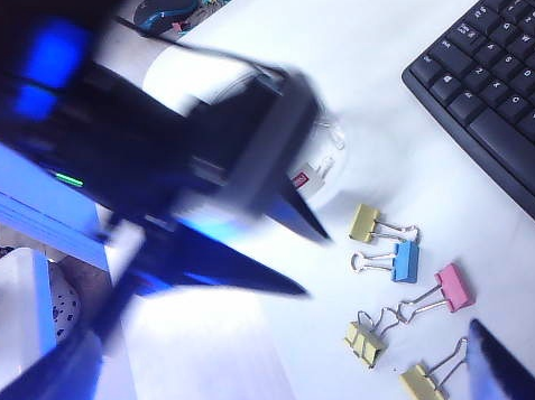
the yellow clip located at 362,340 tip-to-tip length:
27 mm
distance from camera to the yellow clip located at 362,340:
331 mm
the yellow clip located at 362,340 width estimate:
17 mm
